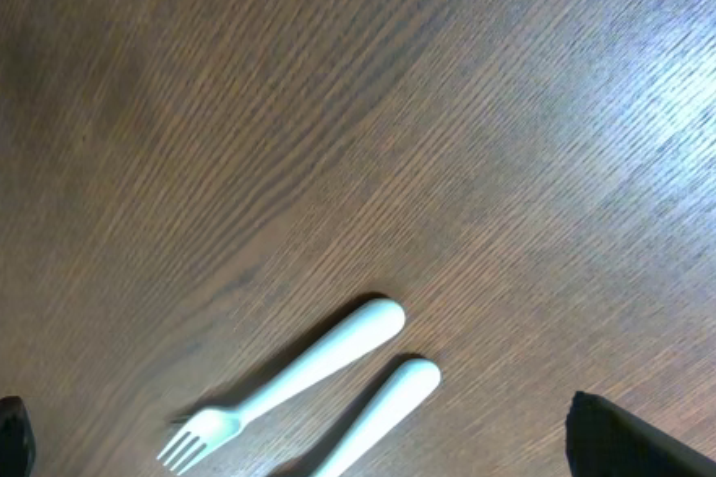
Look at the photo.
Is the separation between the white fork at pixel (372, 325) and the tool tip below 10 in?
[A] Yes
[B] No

A

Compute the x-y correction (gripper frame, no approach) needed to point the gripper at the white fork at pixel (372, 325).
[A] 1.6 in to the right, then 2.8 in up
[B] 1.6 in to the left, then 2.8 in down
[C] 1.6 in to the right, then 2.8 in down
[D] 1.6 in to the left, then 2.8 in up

C

